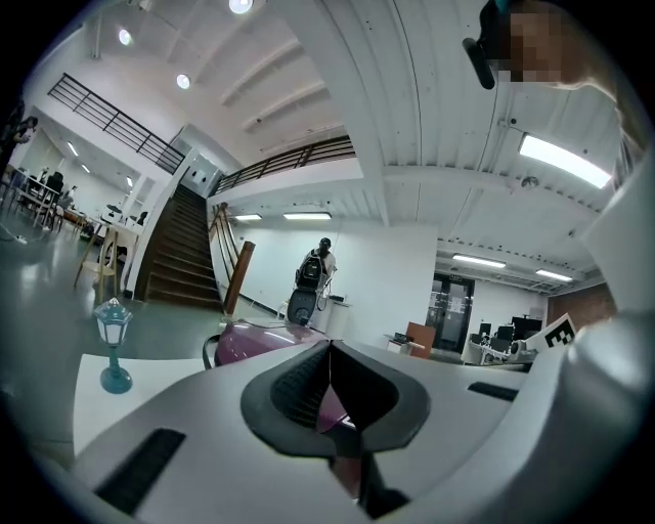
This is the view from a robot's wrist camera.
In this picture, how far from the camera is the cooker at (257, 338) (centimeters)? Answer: about 22.7 centimeters
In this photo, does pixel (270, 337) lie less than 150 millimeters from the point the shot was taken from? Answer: no
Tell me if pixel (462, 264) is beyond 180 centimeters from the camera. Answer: yes
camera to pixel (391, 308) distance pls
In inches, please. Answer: about 98.1 inches
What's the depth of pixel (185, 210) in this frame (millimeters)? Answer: about 3167 millimeters
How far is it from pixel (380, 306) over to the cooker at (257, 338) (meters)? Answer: about 2.644 meters
